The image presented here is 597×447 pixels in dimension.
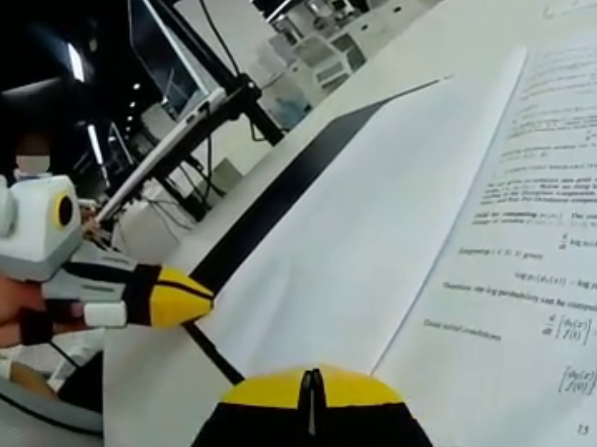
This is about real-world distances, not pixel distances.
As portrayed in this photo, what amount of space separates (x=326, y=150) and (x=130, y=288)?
0.25m

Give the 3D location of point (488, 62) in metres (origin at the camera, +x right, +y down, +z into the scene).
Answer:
(0.180, -0.153, 0.274)

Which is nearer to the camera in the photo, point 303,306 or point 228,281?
point 303,306

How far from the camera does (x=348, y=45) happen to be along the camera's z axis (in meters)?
2.90

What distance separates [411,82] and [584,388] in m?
0.39

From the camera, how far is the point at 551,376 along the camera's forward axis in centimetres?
6.8

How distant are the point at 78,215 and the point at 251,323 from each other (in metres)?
0.17

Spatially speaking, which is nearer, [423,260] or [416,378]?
[416,378]

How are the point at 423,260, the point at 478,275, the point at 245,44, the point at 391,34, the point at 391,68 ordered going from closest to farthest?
the point at 478,275
the point at 423,260
the point at 391,68
the point at 391,34
the point at 245,44

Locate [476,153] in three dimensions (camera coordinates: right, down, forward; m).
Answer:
(0.097, -0.038, 0.171)

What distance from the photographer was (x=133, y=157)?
1.31 meters

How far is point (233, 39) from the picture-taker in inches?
159.75

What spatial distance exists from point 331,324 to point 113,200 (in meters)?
0.41

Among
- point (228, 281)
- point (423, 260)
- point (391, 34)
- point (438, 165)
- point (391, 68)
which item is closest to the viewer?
point (423, 260)

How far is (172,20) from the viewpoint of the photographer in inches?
22.02

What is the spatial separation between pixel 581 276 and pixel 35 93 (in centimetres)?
190.7

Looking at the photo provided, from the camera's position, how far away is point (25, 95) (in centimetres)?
121.7

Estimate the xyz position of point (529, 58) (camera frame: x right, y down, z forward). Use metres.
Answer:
(0.177, -0.126, 0.205)

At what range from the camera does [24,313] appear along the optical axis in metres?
0.21

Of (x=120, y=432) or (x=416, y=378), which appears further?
(x=120, y=432)

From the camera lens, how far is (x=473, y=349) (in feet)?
0.31

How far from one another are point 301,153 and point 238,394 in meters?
0.38

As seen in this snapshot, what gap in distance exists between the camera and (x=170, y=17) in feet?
1.82
